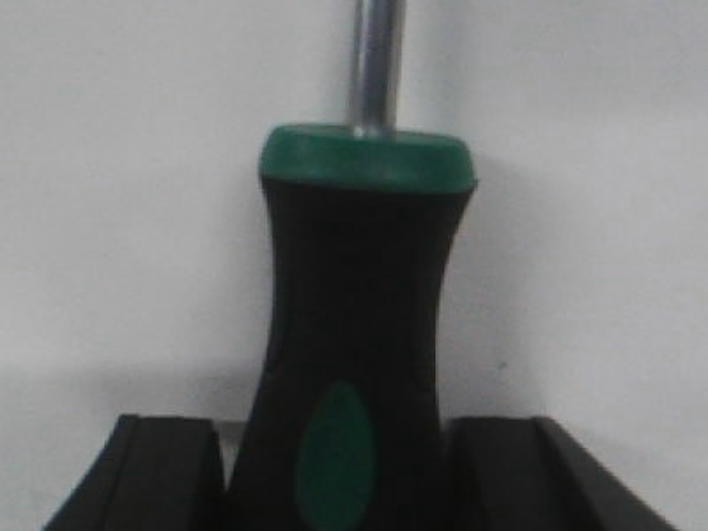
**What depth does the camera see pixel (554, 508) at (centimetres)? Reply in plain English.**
The z-distance from the camera to pixel (554, 508) is 9.3 cm.

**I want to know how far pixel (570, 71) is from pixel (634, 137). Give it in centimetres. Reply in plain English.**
Between pixel (570, 71) and pixel (634, 137), the distance is 1.3 cm.

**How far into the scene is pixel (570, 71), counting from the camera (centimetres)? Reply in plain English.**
From the viewpoint of this photo, pixel (570, 71) is 11.8 cm away.

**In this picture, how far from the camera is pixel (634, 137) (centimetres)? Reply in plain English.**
In this image, the depth of pixel (634, 137) is roughly 12.1 cm.

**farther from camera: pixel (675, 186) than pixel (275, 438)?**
yes

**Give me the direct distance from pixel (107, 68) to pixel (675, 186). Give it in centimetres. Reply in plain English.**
The distance of pixel (107, 68) from pixel (675, 186) is about 7.9 cm.

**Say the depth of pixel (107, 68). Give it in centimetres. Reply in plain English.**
Seen from the camera, pixel (107, 68) lies at a depth of 11.7 cm.

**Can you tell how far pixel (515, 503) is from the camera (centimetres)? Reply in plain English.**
From the viewpoint of this photo, pixel (515, 503) is 9.3 cm away.

